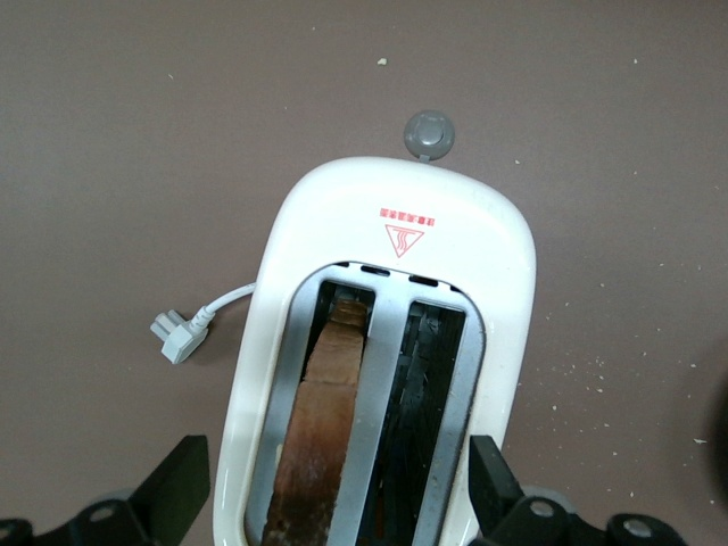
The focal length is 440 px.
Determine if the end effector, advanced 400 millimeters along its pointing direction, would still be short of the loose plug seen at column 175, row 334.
no
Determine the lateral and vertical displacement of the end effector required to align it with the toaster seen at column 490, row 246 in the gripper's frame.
64 millimeters right / 73 millimeters up
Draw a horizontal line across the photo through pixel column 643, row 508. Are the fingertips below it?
no
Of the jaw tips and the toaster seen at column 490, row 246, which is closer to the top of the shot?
the toaster seen at column 490, row 246
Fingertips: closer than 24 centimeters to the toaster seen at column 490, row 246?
yes
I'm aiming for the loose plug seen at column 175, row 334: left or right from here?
left
